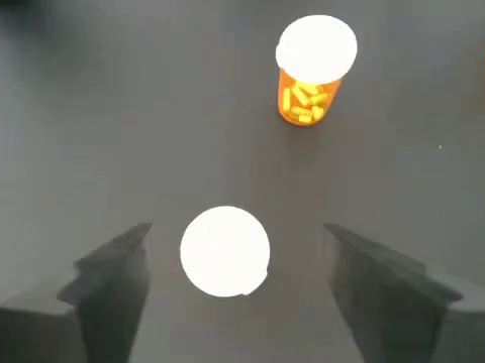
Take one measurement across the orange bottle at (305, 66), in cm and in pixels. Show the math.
True size ≈ 4.2 cm
Edges: (276, 52), (339, 83)
Apparent size = sqrt((339 - 276)^2 + (83 - 52)^2) = 70 px
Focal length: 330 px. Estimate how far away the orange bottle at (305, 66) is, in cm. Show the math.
Distance from the camera = focal length * true size / apparent size = 330 * 4.2 / 70 = 19.8 cm
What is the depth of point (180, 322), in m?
0.218
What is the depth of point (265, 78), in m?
0.267
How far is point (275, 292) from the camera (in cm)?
21.6
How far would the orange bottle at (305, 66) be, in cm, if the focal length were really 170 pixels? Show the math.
Distance from the camera = focal length * true size / apparent size = 170 * 4.2 / 70 = 10.2 cm
